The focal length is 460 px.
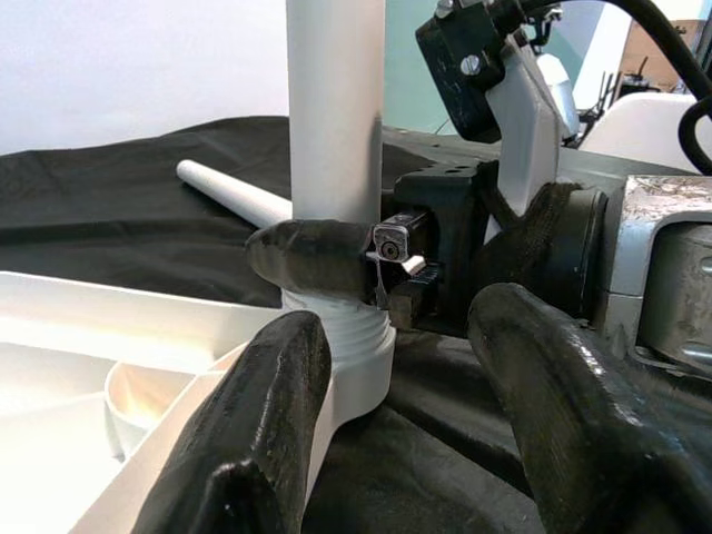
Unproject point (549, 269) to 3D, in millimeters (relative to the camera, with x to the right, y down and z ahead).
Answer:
(52, 0, 124)

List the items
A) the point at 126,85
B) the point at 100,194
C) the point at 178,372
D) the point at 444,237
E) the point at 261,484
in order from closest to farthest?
1. the point at 261,484
2. the point at 444,237
3. the point at 178,372
4. the point at 100,194
5. the point at 126,85

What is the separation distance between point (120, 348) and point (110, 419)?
0.050m

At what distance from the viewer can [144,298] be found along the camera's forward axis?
0.216m

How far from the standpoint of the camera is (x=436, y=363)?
235 millimetres

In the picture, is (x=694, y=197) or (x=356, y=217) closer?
(x=694, y=197)

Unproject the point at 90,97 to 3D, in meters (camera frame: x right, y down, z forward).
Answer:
(-0.350, -0.222, 0.580)

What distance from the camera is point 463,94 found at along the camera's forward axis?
0.136 meters

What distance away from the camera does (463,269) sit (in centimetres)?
13.8

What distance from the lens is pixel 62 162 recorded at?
49.3 cm

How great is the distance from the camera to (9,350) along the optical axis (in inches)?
7.88

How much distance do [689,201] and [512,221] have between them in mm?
42

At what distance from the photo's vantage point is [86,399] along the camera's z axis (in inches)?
6.90

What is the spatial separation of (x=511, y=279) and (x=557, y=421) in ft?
0.222

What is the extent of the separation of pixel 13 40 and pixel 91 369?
1.682ft

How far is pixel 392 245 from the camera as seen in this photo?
0.134 m

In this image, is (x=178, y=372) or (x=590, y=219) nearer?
(x=590, y=219)

